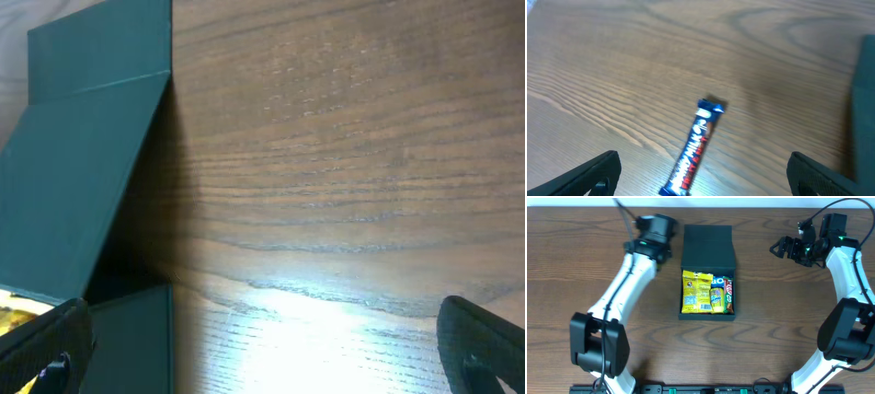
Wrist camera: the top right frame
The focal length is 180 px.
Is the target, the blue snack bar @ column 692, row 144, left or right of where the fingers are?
left

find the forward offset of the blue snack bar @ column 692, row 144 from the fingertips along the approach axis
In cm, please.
11.9 cm

